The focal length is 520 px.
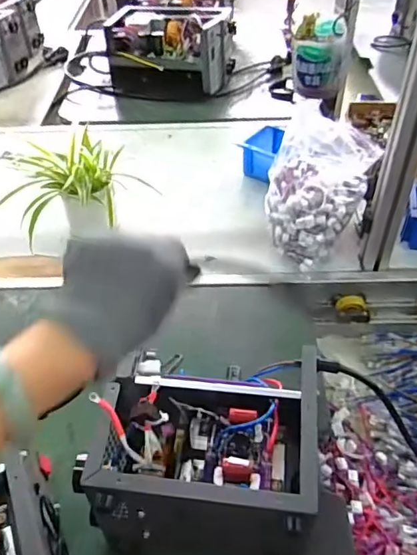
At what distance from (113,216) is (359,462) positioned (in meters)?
0.557

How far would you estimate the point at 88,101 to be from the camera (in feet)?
4.318

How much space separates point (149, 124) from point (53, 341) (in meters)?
0.993

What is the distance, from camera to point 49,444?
633 mm

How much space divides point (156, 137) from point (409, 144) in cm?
62.1

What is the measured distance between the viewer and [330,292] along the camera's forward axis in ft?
2.806

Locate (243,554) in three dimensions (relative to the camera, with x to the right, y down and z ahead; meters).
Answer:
(0.036, 0.285, 0.525)

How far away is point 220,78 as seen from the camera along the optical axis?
130.4 centimetres

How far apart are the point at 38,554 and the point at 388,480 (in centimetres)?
46.1

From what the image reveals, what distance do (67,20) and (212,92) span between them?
786 mm

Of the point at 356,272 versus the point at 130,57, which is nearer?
the point at 356,272

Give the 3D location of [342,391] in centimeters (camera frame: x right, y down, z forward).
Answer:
(20.6, 17.4, 79.0)

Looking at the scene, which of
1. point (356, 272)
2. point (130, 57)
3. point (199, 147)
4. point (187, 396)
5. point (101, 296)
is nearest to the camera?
point (101, 296)

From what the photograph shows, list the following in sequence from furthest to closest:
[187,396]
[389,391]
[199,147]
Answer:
[199,147], [389,391], [187,396]

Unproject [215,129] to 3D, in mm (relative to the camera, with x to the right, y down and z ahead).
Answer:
(17, -350, 1226)

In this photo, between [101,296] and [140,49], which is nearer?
[101,296]

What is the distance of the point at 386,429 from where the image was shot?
2.335 ft

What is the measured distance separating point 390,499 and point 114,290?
506mm

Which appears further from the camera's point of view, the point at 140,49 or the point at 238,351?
the point at 140,49

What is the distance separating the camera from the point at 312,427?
48.4cm

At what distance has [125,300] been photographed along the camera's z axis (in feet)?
1.213

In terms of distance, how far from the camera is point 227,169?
1.101m

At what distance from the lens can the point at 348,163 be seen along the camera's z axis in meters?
0.806
